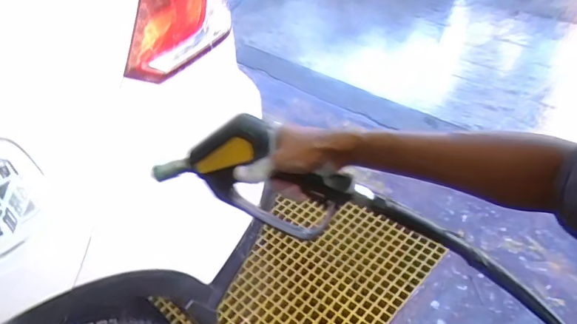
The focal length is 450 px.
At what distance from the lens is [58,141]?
2.358 ft

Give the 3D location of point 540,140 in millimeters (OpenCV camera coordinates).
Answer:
(248, -21, 443)

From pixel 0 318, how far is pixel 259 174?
0.494m

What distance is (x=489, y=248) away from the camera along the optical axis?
67.88 inches

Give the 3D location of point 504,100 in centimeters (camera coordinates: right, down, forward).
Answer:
(123.7, -34.9, 256.5)

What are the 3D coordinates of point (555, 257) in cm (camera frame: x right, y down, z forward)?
(99.5, 35.6, 167.0)

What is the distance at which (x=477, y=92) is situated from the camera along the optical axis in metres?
2.722

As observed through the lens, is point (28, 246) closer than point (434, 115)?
Yes

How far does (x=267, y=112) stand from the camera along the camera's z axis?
255.7 cm

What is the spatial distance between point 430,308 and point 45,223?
1.280 meters

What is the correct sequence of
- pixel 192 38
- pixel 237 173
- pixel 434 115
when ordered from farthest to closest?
pixel 434 115 → pixel 192 38 → pixel 237 173

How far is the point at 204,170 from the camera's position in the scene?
1.780 ft

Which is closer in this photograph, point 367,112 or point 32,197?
point 32,197

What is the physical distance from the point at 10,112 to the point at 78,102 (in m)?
0.101

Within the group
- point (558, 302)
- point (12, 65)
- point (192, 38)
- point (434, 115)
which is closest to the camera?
point (12, 65)

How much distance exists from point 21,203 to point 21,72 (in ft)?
0.647

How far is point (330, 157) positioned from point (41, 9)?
54.2cm

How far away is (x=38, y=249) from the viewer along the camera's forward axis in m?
0.702

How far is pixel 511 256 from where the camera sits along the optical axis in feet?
5.540

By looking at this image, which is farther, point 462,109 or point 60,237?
point 462,109

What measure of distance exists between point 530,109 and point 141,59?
2456mm

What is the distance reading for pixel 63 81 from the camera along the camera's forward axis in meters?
0.711

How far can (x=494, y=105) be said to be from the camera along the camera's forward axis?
253.4 centimetres
